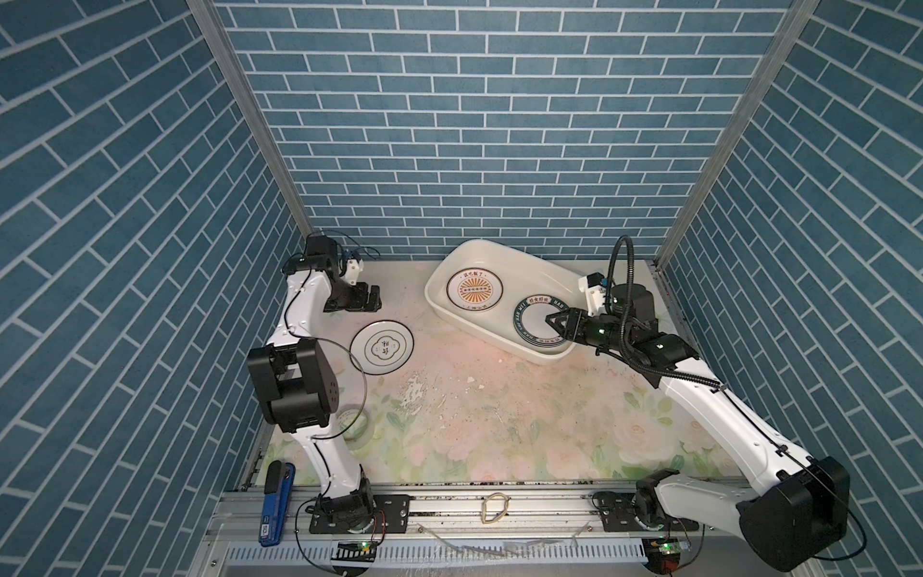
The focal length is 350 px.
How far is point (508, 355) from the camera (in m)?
0.997
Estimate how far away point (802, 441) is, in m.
0.732
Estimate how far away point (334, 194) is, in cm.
106.1
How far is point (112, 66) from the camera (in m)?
0.546
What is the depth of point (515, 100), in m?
0.853
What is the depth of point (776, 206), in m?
0.790
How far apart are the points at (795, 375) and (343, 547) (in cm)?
101.1
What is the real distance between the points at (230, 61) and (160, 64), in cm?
18.0
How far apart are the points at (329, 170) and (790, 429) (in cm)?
128.8
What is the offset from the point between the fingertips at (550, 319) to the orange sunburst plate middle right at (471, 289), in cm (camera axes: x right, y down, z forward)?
-18.2, -7.1, 35.3
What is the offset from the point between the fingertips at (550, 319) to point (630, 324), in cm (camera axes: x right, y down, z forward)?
9.2, -0.7, -19.8
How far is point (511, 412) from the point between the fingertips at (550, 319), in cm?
27.9
